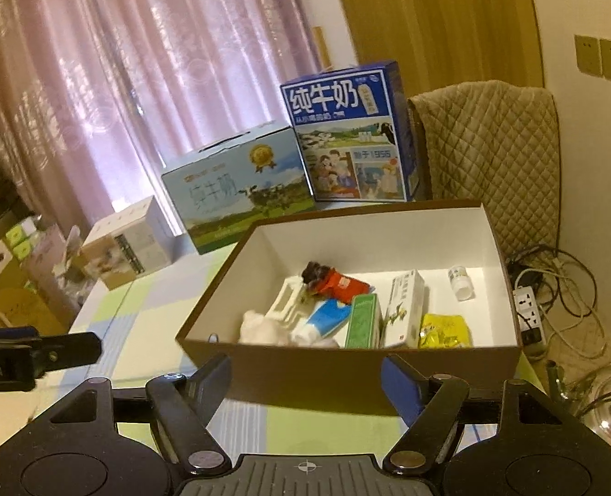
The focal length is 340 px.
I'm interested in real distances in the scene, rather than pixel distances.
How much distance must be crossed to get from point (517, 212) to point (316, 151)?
546mm

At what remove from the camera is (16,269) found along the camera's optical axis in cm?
108.6

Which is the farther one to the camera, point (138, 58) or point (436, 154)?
point (138, 58)

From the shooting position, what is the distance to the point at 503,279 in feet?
0.994

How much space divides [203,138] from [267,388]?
4.698 ft

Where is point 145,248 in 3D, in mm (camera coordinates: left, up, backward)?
(351, 5, -703)

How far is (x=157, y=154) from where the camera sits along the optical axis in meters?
1.525

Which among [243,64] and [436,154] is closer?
[436,154]

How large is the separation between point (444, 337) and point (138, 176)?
5.385 ft

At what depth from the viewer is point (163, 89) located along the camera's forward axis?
4.538 ft

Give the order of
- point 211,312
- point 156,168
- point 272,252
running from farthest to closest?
point 156,168
point 272,252
point 211,312

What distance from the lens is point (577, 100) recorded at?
1.897ft

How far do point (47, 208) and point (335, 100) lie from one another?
1841 millimetres

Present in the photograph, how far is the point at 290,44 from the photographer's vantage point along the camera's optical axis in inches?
51.21

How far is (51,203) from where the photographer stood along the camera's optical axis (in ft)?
5.153

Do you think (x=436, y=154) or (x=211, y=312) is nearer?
(x=211, y=312)

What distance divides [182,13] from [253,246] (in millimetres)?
1342

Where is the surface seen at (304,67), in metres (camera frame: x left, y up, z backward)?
(0.003, 0.791, -1.364)

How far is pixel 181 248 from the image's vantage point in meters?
0.790

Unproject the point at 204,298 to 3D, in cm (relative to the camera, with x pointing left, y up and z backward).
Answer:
(12.3, -6.0, -40.7)

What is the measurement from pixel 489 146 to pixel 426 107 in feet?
0.621

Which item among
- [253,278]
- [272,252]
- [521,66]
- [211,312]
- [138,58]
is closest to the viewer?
[211,312]

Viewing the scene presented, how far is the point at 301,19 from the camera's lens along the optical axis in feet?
4.086
